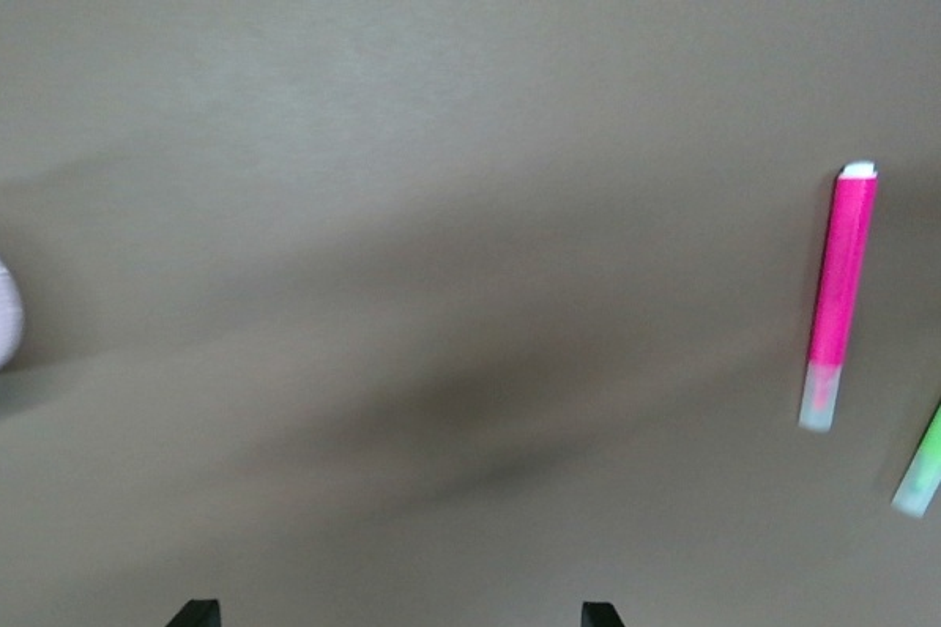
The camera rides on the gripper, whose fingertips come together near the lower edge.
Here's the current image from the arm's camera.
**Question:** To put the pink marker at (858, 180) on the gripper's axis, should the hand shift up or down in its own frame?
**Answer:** up

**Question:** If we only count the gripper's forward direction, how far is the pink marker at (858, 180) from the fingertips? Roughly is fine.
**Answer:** 12 cm

